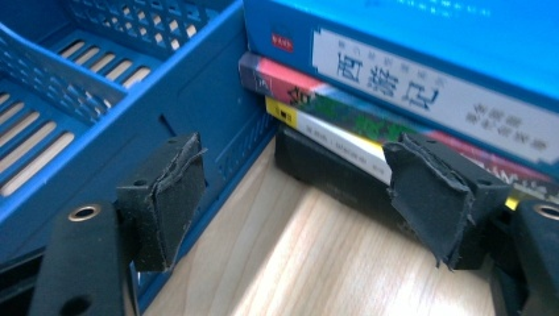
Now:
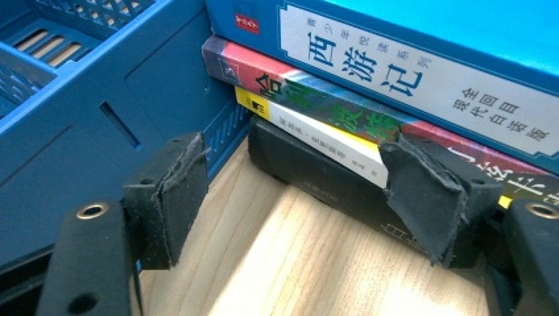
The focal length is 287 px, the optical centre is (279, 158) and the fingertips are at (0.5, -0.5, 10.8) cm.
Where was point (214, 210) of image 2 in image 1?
[242, 208]
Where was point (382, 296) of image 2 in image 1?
[398, 290]
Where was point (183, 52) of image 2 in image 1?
[224, 67]
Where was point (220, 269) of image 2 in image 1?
[249, 262]
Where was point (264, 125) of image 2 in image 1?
[291, 133]
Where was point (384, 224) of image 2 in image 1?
[400, 224]
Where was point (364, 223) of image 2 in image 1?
[381, 222]
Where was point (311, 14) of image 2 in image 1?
[342, 38]
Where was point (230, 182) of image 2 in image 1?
[256, 183]
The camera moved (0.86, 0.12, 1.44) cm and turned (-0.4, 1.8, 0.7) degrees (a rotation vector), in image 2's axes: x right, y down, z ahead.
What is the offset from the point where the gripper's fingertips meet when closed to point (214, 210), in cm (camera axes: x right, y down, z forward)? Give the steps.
Same point in image 1: (242, 208)
Lens distortion: small
With the camera's turn undone = (242, 208) rotated by (0.4, -1.8, -0.7) degrees = (233, 207)
Parallax in x = 233 − 214 = 19 px
Pixels from centre = 233 − 279 = -46 px
Depth = (focal length × move right − pixels from centre × move ahead) ÷ parallax = (287 × 0.86 − (-46) × 1.44) ÷ 19 = (246.82 − (-66.24)) ÷ 19 = 313.06 ÷ 19 = 16.5 cm
Right of the camera = (x − centre x) × depth ÷ focal length = (214 − 279) × 16.5 ÷ 287 = -3.7 cm
Down from the camera = (y − centre y) × depth ÷ focal length = (210 − 158) × 16.5 ÷ 287 = 3.0 cm
Offset = (right, down, depth) − fingertips = (-3.7, 3.0, 16.5) − (0.5, -0.5, 10.8) = (-4.2, 3.5, 5.7) cm
Is that point where the fingertips would close? no
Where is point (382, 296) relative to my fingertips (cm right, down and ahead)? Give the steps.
Same point in image 1: (398, 290)
Lens distortion: small
With the camera's turn undone = (398, 290) rotated by (0.4, -1.8, -0.7) degrees = (389, 285)
Parallax in y = 285 − 296 = -11 px
Pixels from centre = 285 − 158 = 127 px
Depth = (focal length × move down − pixels from centre × move ahead) ÷ parallax = (287 × 0.12 − 127 × 1.44) ÷ (-11) = (34.44 − 182.88) ÷ (-11) = -148.44 ÷ (-11) = 13.5 cm
Right of the camera = (x − centre x) × depth ÷ focal length = (382 − 279) × 13.5 ÷ 287 = 4.8 cm
Down from the camera = (y − centre y) × depth ÷ focal length = (296 − 158) × 13.5 ÷ 287 = 6.5 cm
Offset = (right, down, depth) − fingertips = (4.8, 6.5, 13.5) − (0.5, -0.5, 10.8) = (4.3, 7.0, 2.7) cm
Is that point where the fingertips would close? no
